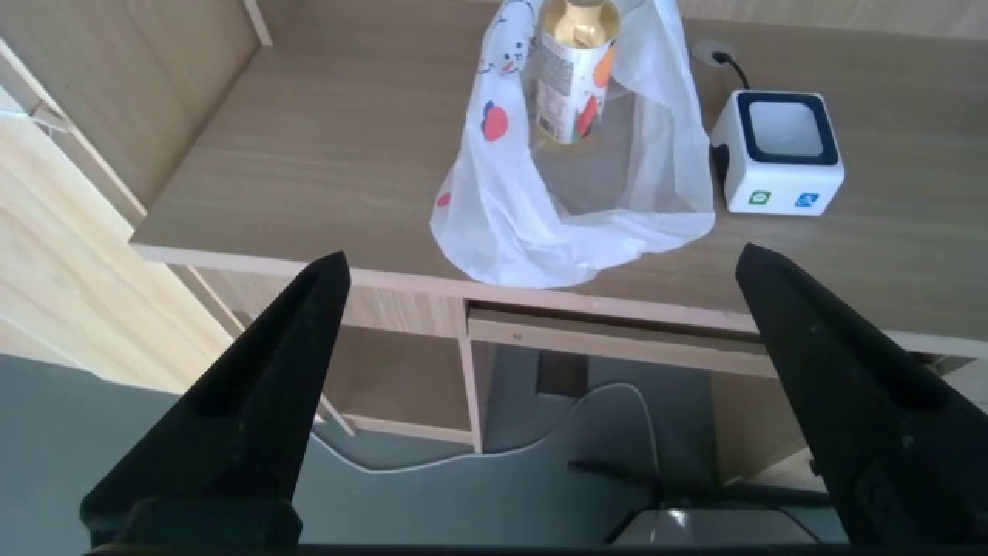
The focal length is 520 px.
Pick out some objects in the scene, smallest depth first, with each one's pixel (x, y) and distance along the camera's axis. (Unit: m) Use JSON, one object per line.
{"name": "white plastic bag", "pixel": [511, 209], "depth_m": 0.386}
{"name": "beverage bottle", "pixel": [578, 37], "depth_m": 0.458}

